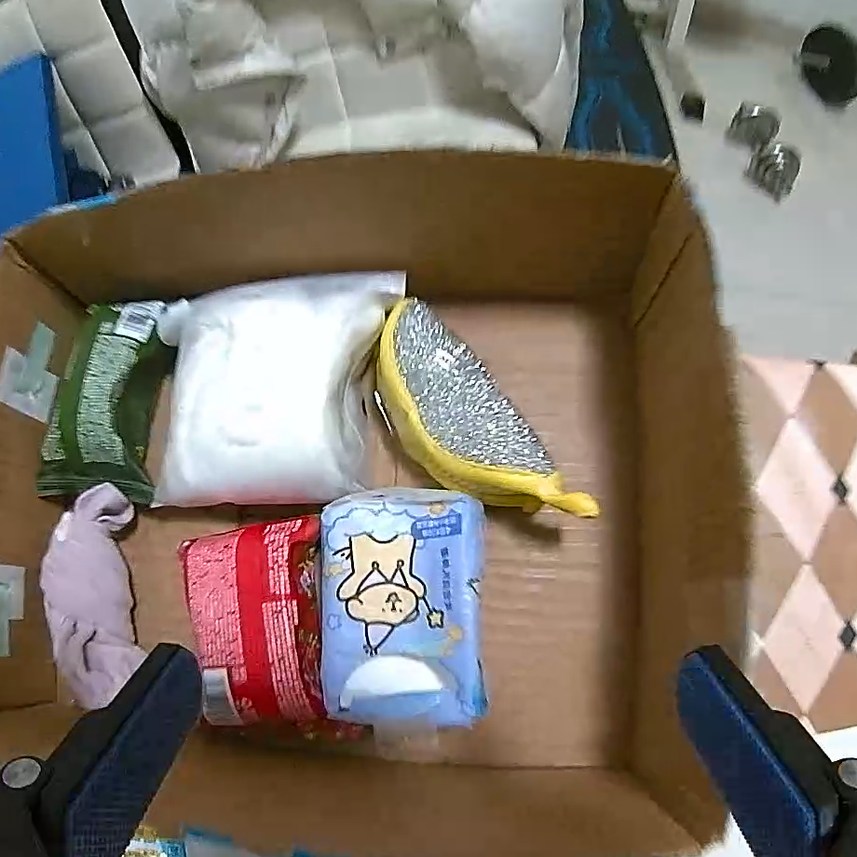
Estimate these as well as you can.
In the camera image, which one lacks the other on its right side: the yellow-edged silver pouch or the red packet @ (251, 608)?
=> the yellow-edged silver pouch
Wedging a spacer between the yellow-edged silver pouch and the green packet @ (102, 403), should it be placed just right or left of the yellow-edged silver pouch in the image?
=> left
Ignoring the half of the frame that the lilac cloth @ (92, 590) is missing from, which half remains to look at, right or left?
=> left
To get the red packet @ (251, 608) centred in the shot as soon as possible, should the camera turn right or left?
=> left
